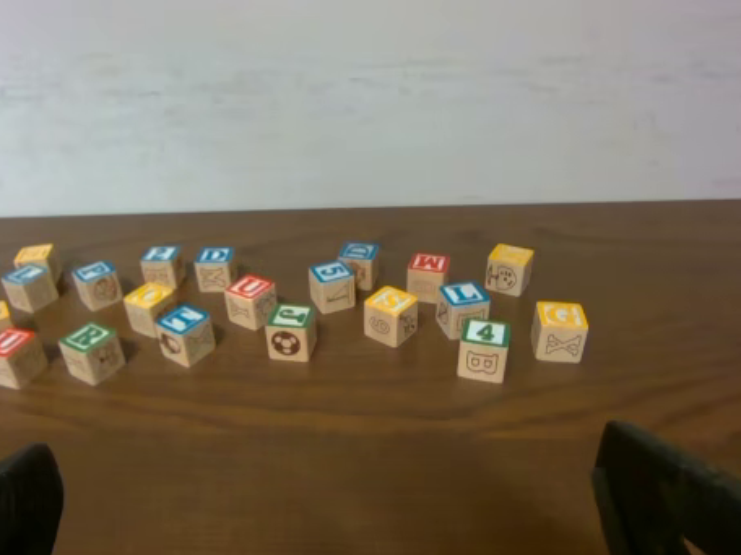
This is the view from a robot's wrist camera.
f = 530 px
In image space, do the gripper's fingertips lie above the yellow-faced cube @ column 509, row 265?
No
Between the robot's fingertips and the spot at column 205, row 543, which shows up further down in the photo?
The spot at column 205, row 543
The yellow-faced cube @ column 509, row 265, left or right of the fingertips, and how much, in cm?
Right 15.7 cm
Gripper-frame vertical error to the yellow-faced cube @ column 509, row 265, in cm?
Down 8.9 cm
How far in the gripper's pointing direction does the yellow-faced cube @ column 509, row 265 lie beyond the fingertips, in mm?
329 mm
